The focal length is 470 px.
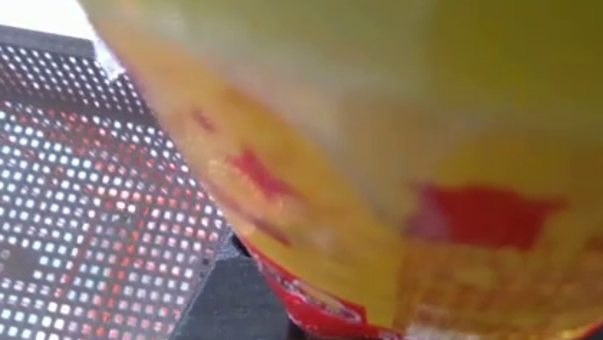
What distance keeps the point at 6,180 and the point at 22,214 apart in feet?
0.113

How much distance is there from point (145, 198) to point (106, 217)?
3.4 cm

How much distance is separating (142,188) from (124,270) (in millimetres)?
70

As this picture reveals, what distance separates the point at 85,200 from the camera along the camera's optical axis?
0.431m

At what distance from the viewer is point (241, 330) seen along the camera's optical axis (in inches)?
2.86

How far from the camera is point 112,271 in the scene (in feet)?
1.370

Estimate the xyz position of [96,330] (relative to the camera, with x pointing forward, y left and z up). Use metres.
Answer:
(0.407, 0.162, -0.128)

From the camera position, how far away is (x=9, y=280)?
41.8 centimetres

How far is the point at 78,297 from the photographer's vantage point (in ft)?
1.356

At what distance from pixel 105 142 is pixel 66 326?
6.06 inches

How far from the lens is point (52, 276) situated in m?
0.418

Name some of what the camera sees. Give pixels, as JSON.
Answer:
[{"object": "chips can", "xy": [480, 95]}]

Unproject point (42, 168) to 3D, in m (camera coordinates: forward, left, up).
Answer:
(0.440, 0.223, 0.002)

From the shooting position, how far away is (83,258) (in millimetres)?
420

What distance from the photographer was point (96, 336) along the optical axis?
0.405 m
